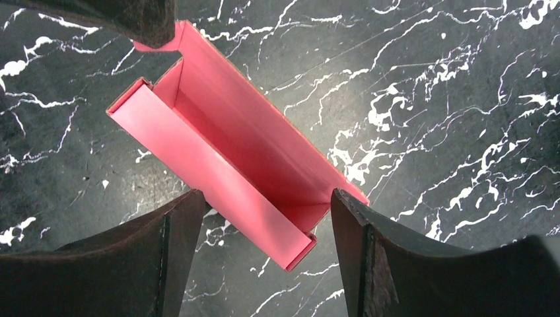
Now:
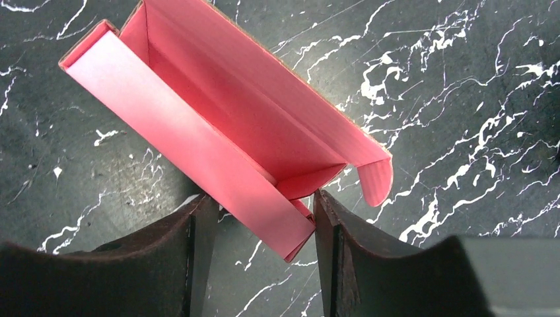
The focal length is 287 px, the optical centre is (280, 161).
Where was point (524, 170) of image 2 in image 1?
[527, 194]
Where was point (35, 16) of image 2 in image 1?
[96, 57]
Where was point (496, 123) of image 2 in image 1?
[499, 149]
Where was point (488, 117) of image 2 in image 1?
[491, 143]
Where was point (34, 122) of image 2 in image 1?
[89, 142]
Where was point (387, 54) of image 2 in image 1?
[393, 85]
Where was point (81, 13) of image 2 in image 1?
[132, 53]
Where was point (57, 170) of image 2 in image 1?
[105, 182]
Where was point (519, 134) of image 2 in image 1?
[522, 160]
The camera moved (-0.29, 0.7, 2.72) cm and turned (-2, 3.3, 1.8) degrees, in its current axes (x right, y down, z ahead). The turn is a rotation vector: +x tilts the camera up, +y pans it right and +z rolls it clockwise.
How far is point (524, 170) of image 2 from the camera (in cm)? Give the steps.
Match in image 1: (527, 194)
Lens distortion: small
Corrected for the turn = (527, 194) rotated by (2, -3.3, -1.8) degrees = (500, 175)
Disparity in x = 500 - 524 = -24 px
Pixels from centre = 500 - 280 = 220 px
Depth = (focal length · move right - pixels from centre · move ahead) / disparity = (287 · (-0.29) - 220 · 2.72) / (-24) = (-83.23 - 598.4) / (-24) = -681.63 / (-24) = 28.4 cm
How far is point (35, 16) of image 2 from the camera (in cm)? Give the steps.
Match in image 1: (96, 57)
Lens distortion: small
Corrected for the turn = (96, 57) rotated by (2, -3.3, -1.8) degrees = (65, 47)
Disparity in y = 47 - 16 = 31 px
Pixels from centre = 47 - 161 = -114 px
Depth = (focal length · move down - pixels from centre · move ahead) / disparity = (287 · 0.7 - (-114) · 2.72) / 31 = (200.9 - (-310.08)) / 31 = 510.98 / 31 = 16.5 cm
